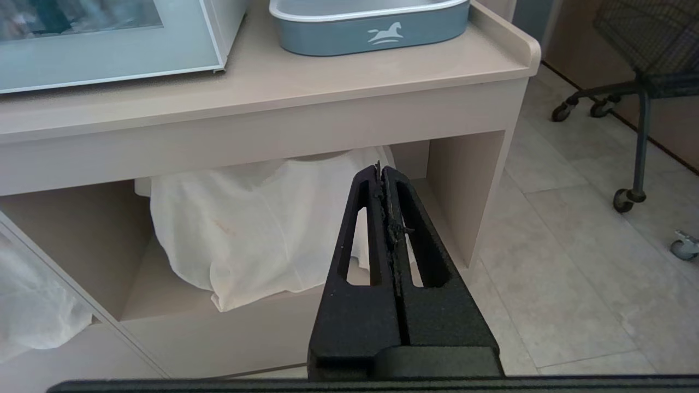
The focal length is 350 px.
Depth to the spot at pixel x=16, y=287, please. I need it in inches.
29.7 inches.

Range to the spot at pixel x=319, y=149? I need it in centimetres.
I'd say 55.1 centimetres.

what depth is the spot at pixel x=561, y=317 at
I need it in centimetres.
114.3 centimetres, roughly.

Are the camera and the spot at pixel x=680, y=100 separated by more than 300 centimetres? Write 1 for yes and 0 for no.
0

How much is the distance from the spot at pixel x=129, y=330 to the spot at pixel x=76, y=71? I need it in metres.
The distance is about 0.590 metres.

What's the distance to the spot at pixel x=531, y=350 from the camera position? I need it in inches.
Approximately 42.4 inches.

